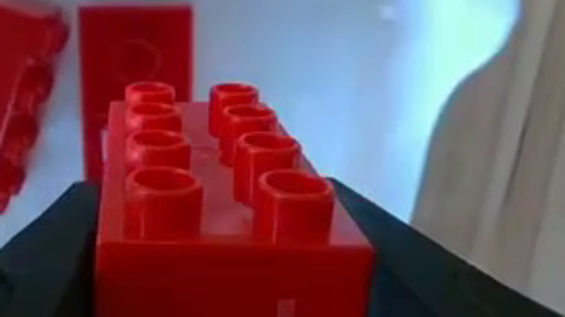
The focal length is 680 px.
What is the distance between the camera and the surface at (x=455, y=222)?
24 centimeters, roughly.

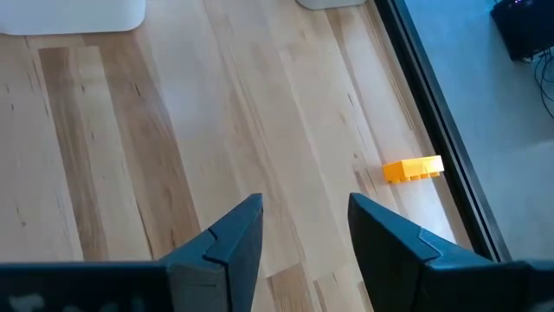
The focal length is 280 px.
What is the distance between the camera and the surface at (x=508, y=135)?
195 centimeters, roughly.

